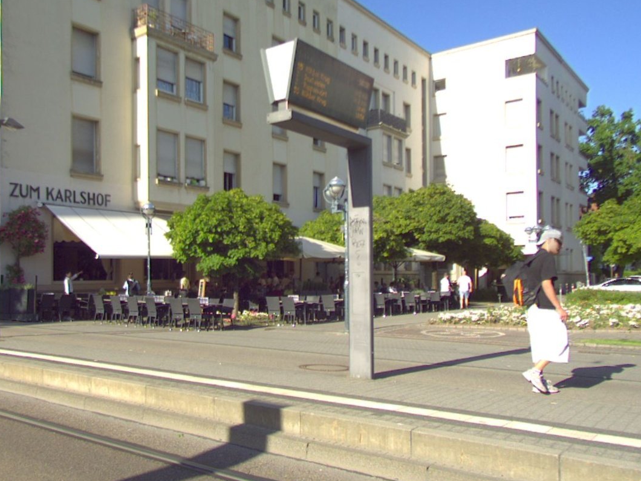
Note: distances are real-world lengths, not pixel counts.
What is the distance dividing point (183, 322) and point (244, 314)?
287cm

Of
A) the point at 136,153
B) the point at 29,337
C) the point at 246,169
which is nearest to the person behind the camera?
the point at 29,337

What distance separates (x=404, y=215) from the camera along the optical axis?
3223cm

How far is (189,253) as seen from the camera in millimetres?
18811

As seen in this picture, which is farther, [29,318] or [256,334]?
[29,318]

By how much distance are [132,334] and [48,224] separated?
26.2 feet

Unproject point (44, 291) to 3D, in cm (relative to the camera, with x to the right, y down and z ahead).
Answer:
(-952, 169, 1963)

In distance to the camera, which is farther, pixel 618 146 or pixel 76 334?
pixel 618 146

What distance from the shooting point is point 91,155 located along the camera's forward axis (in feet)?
72.6

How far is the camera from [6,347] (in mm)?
10145

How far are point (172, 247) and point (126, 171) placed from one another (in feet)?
12.9

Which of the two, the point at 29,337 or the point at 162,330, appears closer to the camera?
the point at 29,337

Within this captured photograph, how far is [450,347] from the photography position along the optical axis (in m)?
12.6

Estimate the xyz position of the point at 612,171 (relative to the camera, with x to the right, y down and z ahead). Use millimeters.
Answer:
(29989, -6886, 69725)

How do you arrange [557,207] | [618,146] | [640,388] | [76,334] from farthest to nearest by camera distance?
[618,146] > [557,207] > [76,334] > [640,388]

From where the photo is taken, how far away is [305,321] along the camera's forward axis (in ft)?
69.0

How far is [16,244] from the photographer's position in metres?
18.9

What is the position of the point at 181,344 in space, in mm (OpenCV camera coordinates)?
(-2745, 2012, 11647)

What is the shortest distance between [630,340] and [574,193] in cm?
4569

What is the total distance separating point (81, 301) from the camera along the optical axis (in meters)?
19.1

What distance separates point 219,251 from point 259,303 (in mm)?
3968

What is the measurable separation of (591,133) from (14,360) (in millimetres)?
77400

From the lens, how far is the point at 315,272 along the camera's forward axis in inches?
1375
